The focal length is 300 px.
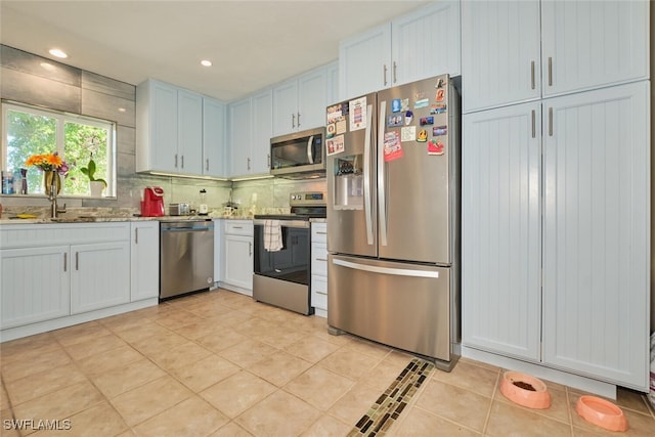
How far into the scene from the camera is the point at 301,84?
3293 millimetres

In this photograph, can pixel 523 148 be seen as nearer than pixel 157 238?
Yes

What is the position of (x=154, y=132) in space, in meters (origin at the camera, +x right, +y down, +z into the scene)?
(-1.95, -0.97, 3.38)

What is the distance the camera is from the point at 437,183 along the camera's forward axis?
1859 mm

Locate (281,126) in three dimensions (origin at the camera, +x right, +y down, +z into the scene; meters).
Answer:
(-0.53, -1.06, 3.47)

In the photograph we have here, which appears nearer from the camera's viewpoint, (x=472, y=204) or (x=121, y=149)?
(x=472, y=204)

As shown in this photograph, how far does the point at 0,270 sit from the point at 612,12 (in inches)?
162

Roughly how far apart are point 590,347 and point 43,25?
169 inches

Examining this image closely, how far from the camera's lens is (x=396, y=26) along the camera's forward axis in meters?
2.25

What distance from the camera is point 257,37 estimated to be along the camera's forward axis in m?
2.58

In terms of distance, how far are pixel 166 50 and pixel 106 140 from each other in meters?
1.39

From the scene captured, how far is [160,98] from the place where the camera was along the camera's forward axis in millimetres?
3438

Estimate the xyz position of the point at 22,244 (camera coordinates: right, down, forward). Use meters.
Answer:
(-2.32, 0.19, 2.29)

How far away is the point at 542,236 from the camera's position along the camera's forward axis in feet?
5.54

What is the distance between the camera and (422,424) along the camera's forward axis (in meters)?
1.39

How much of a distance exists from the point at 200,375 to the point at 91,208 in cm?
248

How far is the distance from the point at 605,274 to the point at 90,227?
3682mm

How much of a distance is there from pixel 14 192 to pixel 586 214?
4.32 m

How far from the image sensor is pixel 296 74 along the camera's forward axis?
3.31 metres

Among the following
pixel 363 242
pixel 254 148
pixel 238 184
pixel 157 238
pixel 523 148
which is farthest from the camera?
pixel 238 184

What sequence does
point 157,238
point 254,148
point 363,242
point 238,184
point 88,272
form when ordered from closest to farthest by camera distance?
point 363,242 < point 88,272 < point 157,238 < point 254,148 < point 238,184

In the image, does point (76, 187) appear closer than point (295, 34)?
No

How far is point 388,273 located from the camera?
2.04 meters
